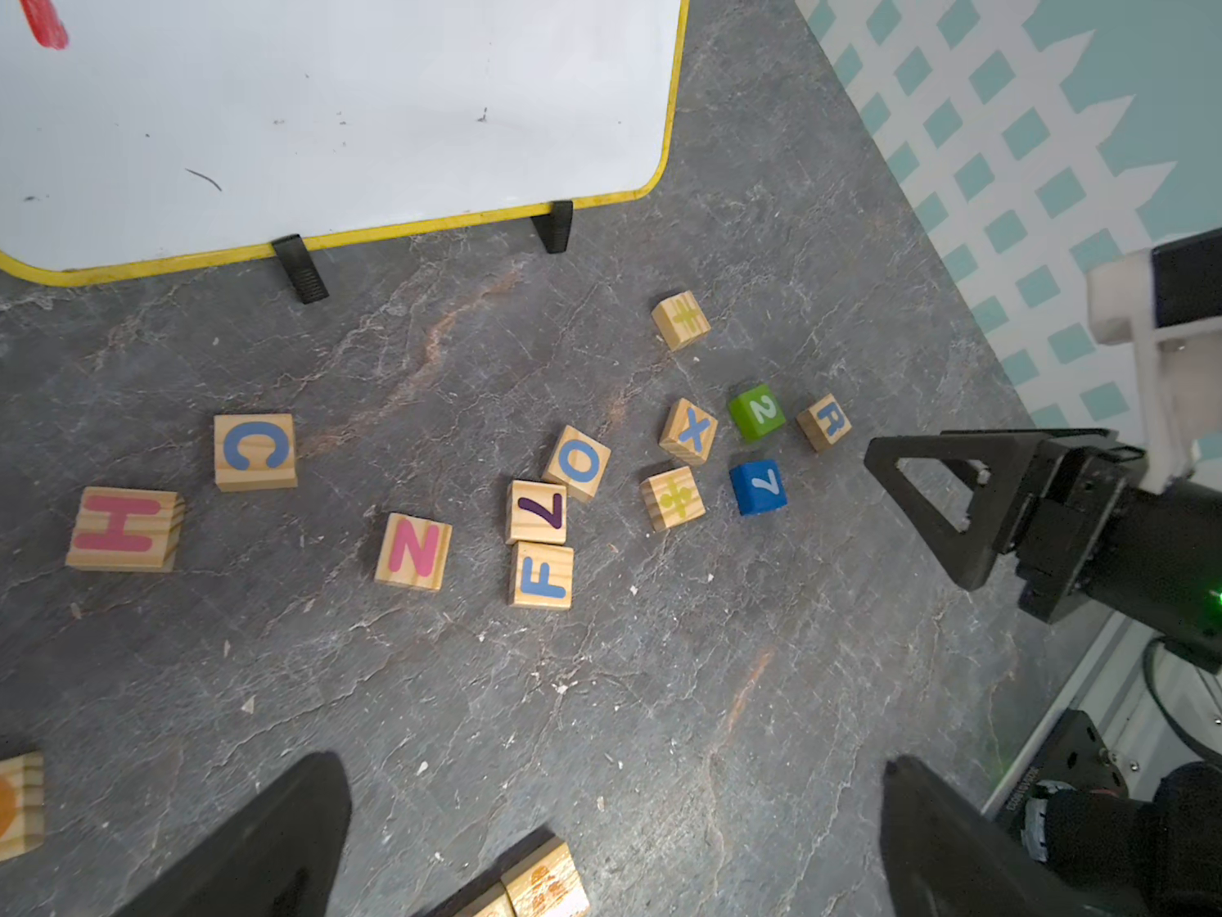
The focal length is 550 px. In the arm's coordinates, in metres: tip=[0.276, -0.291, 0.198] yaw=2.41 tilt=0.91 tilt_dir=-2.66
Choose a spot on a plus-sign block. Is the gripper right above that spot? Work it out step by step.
Plus-sign block: pixel (669, 493)
Going straight down, the gripper lands at: (444, 734)
Offset right in the picture ≈ 0.116 m
Offset up in the picture ≈ 0.121 m
Picture right, in the arm's axes = (cos(yaw), sin(yaw)) = (cos(2.41), sin(2.41)) = (-0.744, 0.668)
Picture up, in the arm's axes = (-sin(yaw), cos(yaw)) = (-0.668, -0.744)
Move = offset right * picture right + offset up * picture up = 0.116 * (-0.744, 0.668) + 0.121 * (-0.668, -0.744) = (-0.167, -0.013) m
New position = tip + move = (0.276, -0.291) + (-0.167, -0.013) = (0.109, -0.304) m
Length of the move = sqrt((-0.167)^2 + (-0.013)^2) = 0.168 m
Lined up (within 0.02 m)? 0.168 >= 0.02, so no
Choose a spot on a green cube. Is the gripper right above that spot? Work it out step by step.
Green cube: pixel (757, 414)
Going straight down, the gripper lands at: (444, 734)
Offset right in the picture ≈ 0.184 m
Offset up in the picture ≈ 0.181 m
Picture right, in the arm's axes = (cos(yaw), sin(yaw)) = (cos(2.41), sin(2.41)) = (-0.744, 0.668)
Picture up, in the arm's axes = (-sin(yaw), cos(yaw)) = (-0.668, -0.744)
Move = offset right * picture right + offset up * picture up = 0.184 * (-0.744, 0.668) + 0.181 * (-0.668, -0.744) = (-0.258, -0.012) m
New position = tip + move = (0.276, -0.291) + (-0.258, -0.012) = (0.018, -0.303) m
Length of the move = sqrt((-0.258)^2 + (-0.012)^2) = 0.258 m
Lined up (within 0.02 m)? 0.258 >= 0.02, so no
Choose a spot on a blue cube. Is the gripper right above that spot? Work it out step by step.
Blue cube: pixel (757, 479)
Going straight down, the gripper lands at: (444, 734)
Offset right in the picture ≈ 0.180 m
Offset up in the picture ≈ 0.138 m
Picture right, in the arm's axes = (cos(yaw), sin(yaw)) = (cos(2.41), sin(2.41)) = (-0.744, 0.668)
Picture up, in the arm's axes = (-sin(yaw), cos(yaw)) = (-0.668, -0.744)
Move = offset right * picture right + offset up * picture up = 0.180 * (-0.744, 0.668) + 0.138 * (-0.668, -0.744) = (-0.226, 0.018) m
New position = tip + move = (0.276, -0.291) + (-0.226, 0.018) = (0.050, -0.273) m
Length of the move = sqrt((-0.226)^2 + 0.018^2) = 0.227 m
Lined up (within 0.02 m)? 0.227 >= 0.02, so no
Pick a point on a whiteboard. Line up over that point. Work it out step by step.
Whiteboard: pixel (129, 131)
Going straight down, the gripper lands at: (444, 734)
Offset right in the picture ≈ -0.150 m
Offset up in the picture ≈ 0.206 m
Picture right, in the arm's axes = (cos(yaw), sin(yaw)) = (cos(2.41), sin(2.41)) = (-0.744, 0.668)
Picture up, in the arm's axes = (-sin(yaw), cos(yaw)) = (-0.668, -0.744)
Move = offset right * picture right + offset up * picture up = -0.150 * (-0.744, 0.668) + 0.206 * (-0.668, -0.744) = (-0.026, -0.253) m
New position = tip + move = (0.276, -0.291) + (-0.026, -0.253) = (0.250, -0.544) m
Length of the move = sqrt((-0.026)^2 + (-0.253)^2) = 0.254 m
Already lined up (within 0.02 m)? 0.254 >= 0.02, so no
